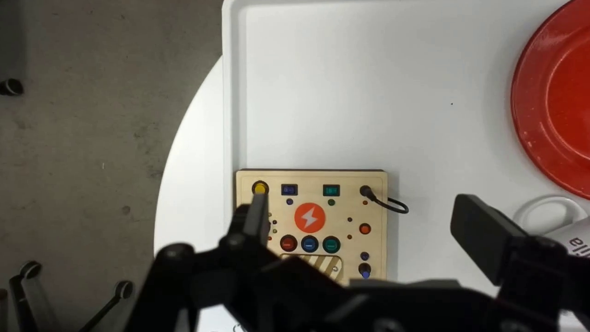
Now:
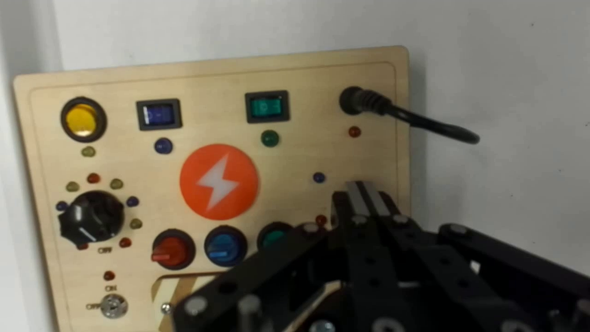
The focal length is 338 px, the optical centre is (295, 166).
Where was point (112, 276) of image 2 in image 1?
hidden
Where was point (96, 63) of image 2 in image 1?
[260, 163]
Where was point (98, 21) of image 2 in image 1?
[264, 147]
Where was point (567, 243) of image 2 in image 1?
[460, 258]
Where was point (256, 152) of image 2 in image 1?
[325, 207]
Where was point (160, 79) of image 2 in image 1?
[291, 176]
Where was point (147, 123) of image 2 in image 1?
[284, 192]
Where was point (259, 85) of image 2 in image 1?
[329, 181]
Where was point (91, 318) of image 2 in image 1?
hidden
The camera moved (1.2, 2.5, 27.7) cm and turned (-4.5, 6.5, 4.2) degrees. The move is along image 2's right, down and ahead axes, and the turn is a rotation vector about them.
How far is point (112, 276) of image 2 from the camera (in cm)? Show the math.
Match in image 1: hidden, so can't triangulate
Estimated depth: about 19.1 cm
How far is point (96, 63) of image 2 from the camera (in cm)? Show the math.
Match in image 1: (260, 163)
Lens distortion: small
With the camera's turn undone = (260, 163) rotated by (4.5, -6.5, -4.2) degrees = (219, 140)
Shift in x = 219 - 96 = 123 px
Pixels from centre = 219 - 295 = -76 px
Depth = (focal length * move right - pixels from centre * move ahead) / shift = (338 * 1.2 - (-76) * 27.7) / 123 = (405.6 - (-2105.2)) / 123 = 2510.8 / 123 = 20.4 cm
